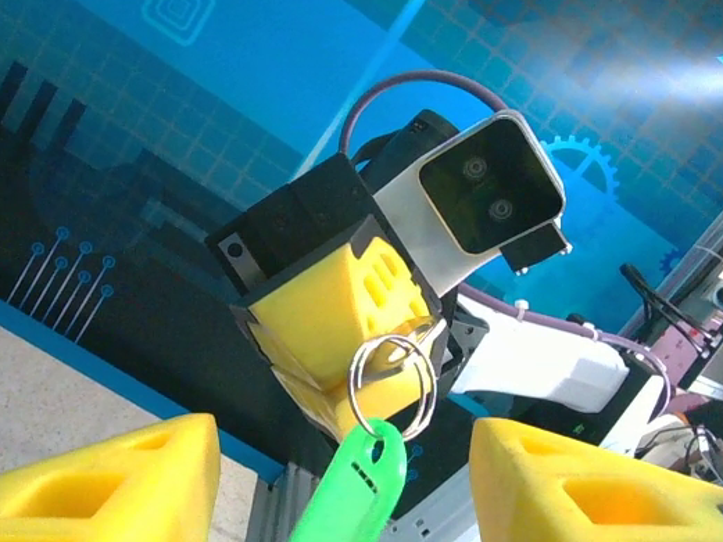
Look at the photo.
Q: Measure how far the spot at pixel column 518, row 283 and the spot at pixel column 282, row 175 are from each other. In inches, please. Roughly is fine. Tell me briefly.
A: About 14 inches, straight-line.
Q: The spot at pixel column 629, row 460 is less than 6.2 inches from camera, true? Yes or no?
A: yes
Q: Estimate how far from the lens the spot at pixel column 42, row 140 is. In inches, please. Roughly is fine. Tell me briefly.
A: Around 27 inches.
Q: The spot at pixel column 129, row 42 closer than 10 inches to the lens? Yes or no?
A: no
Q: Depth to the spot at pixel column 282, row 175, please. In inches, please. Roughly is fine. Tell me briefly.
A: It's roughly 28 inches from the lens.
